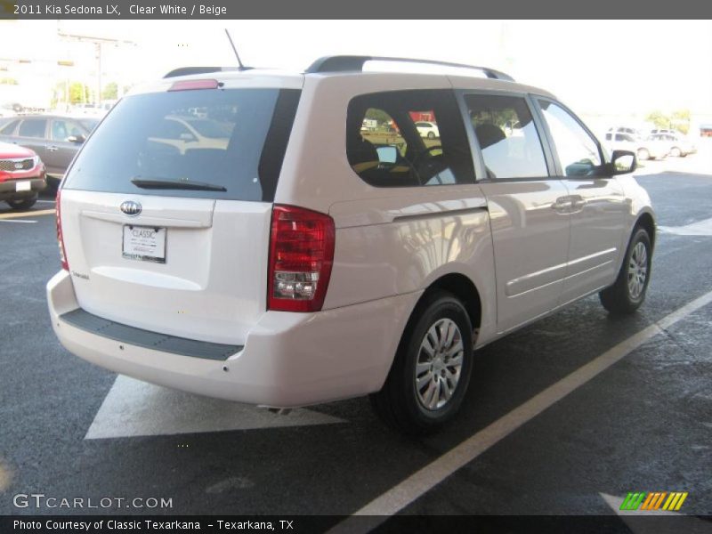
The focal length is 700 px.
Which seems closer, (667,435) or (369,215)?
(369,215)

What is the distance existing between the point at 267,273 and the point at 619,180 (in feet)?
11.9

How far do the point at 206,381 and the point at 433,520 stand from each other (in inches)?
44.4

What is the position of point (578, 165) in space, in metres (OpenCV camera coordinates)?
(1.58, -0.71, 4.96)

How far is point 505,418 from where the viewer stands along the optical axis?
12.9 feet

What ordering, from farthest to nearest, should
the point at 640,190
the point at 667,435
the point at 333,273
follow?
1. the point at 640,190
2. the point at 667,435
3. the point at 333,273

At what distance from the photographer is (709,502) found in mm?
3127

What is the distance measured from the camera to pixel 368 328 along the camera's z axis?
10.4 feet

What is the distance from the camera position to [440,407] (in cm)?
375

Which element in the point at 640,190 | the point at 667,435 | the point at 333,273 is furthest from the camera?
the point at 640,190

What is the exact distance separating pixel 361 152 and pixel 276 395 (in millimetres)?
1164

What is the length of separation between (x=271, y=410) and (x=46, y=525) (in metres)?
1.02

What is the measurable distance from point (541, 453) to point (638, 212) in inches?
117

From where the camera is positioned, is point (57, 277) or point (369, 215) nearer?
point (369, 215)

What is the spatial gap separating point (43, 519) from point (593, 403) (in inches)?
118

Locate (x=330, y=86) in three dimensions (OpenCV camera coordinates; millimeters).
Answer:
(-115, -819, 3189)

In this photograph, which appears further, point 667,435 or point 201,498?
point 667,435

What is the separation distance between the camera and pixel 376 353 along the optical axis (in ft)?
10.6

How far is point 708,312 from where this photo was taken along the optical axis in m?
6.21

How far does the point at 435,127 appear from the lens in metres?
3.77

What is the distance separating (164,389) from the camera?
429 centimetres

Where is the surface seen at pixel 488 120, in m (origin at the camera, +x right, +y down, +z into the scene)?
(0.78, -0.86, 4.13)

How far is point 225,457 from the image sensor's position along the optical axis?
344 centimetres
